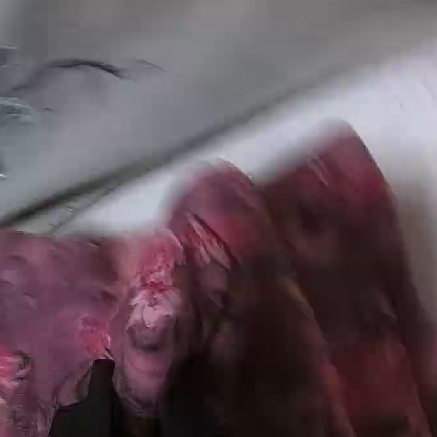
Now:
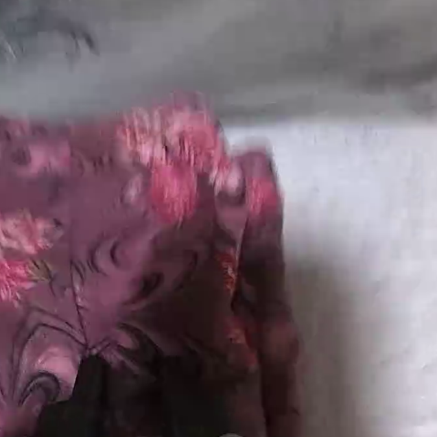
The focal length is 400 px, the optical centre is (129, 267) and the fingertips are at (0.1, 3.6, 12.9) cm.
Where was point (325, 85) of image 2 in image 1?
[380, 23]
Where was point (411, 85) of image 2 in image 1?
out of view
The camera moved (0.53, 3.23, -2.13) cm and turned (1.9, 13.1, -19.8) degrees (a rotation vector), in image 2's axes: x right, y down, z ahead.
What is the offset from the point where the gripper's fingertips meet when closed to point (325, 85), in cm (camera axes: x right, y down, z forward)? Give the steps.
Same point in image 1: (380, 23)
Lens distortion: significant, but it mostly cancels in the depth
Without the rotation = (380, 23) rotated by (-1.9, -13.1, 19.8) degrees = (320, 140)
Disparity in y = 140 - 85 = 55 px
Pixels from centre = 140 - 267 = -127 px
Depth = (focal length * move down - pixels from centre * move ahead) / disparity = (400 * 3.23 - (-127) * (-2.13)) / 55 = (1292 - 270.51) / 55 = 1021.49 / 55 = 18.6 cm
Right of the camera ~ 11.0 cm
Down from the camera ~ -10.1 cm
Offset = (right, down, depth) - fingertips = (11.0, -10.1, 18.6) - (0.1, 3.6, 12.9) = (10.9, -13.7, 5.7) cm
Between the fingers? no
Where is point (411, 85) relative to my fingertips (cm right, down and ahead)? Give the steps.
Same point in image 1: out of view, so can't triangulate
Depth ~ 15.9 cm
Right of the camera ~ 15.3 cm
Down from the camera ~ -9.9 cm
Offset = (right, down, depth) - fingertips = (15.3, -9.9, 15.9) - (0.1, 3.6, 12.9) = (15.2, -13.5, 3.0) cm
Between the fingers? no
